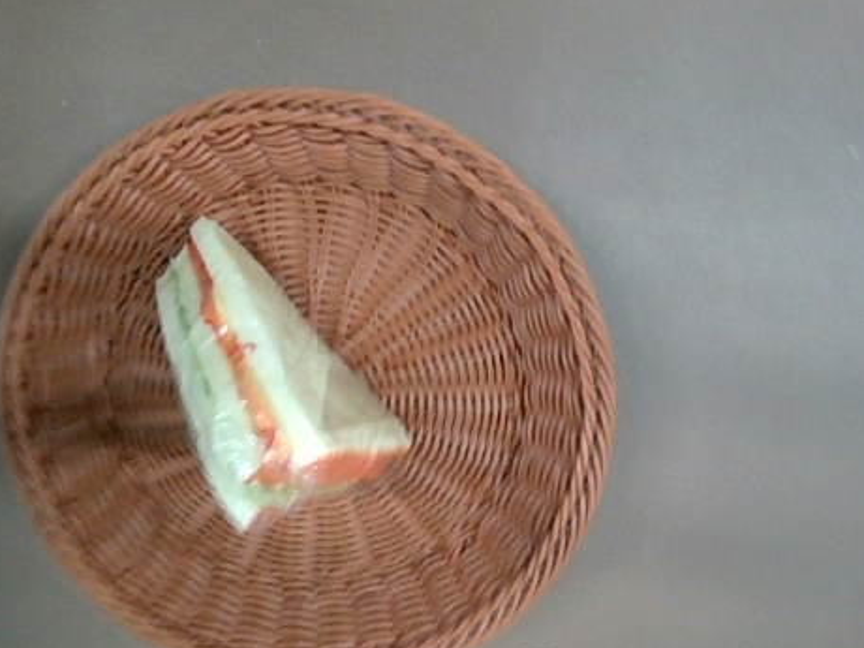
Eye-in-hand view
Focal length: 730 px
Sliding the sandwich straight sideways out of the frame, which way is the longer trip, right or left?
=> Right.
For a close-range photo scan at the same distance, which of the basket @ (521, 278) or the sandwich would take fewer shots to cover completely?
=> The sandwich.
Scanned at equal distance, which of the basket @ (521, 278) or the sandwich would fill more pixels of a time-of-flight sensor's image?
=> The basket.
